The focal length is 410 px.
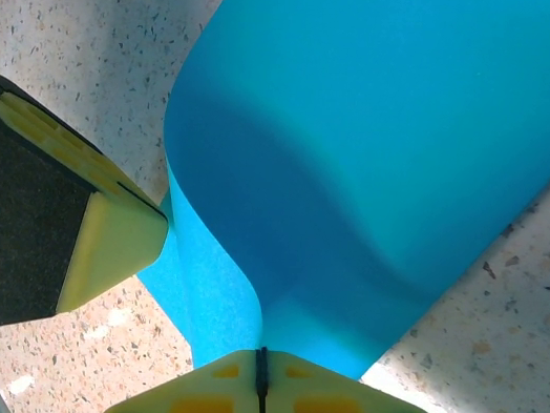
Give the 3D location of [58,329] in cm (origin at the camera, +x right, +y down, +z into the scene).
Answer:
(-11.0, 6.2, 20.0)

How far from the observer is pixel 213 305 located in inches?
5.24

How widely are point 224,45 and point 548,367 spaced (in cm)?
12.3

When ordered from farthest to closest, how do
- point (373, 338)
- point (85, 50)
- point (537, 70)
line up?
point (85, 50) > point (373, 338) > point (537, 70)

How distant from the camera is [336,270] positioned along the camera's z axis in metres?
0.115

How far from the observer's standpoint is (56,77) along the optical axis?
195 mm

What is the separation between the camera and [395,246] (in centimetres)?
10.8

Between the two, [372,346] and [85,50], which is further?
[85,50]

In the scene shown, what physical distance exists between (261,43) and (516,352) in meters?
0.107

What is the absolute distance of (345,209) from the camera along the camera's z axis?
0.114m

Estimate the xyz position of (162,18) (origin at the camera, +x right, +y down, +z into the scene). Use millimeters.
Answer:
(-43, -71, 156)

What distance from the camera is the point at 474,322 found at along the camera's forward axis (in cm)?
10.1

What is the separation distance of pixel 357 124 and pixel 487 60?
3.3 centimetres

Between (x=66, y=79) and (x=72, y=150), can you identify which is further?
(x=66, y=79)

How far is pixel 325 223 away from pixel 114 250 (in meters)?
0.060

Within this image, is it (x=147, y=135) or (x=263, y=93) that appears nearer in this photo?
(x=263, y=93)

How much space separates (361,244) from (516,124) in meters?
0.046

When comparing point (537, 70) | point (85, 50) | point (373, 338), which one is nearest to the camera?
point (537, 70)

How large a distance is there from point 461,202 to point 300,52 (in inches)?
2.39

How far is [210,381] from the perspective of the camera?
0.072 meters

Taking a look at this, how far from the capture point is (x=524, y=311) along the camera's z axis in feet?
0.315

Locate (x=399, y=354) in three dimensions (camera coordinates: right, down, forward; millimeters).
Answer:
(34, 40, 111)

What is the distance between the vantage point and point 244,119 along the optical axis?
0.130 m
